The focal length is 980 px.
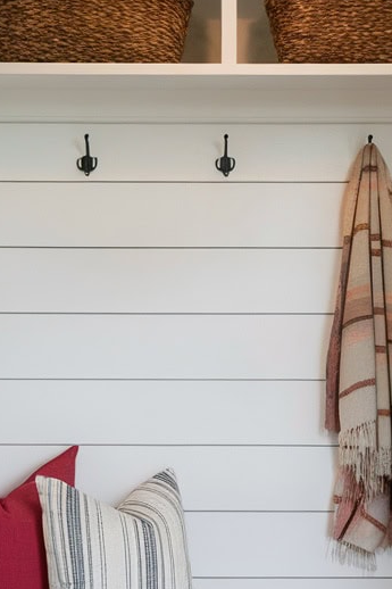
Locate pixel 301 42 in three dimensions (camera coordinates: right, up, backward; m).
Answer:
(0.25, 0.60, -2.38)

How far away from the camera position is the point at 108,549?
2.32m

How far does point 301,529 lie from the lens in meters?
2.62

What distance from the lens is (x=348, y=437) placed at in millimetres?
2517

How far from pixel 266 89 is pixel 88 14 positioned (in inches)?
20.1

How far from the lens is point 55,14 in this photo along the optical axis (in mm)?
2342

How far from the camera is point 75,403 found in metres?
2.65

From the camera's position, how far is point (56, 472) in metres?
2.54

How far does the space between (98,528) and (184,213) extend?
0.86 metres

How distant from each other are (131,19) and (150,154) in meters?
0.41

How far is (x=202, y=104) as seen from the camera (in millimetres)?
2625

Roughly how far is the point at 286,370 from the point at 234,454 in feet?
0.88

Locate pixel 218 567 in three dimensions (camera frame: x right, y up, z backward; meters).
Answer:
(0.06, -0.74, -2.62)

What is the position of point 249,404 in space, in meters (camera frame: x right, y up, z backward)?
(0.14, -0.30, -2.64)

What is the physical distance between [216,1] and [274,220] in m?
0.60

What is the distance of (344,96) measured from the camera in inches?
102

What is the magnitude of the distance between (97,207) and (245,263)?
0.43 metres

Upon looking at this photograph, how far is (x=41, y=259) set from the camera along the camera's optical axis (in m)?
2.66
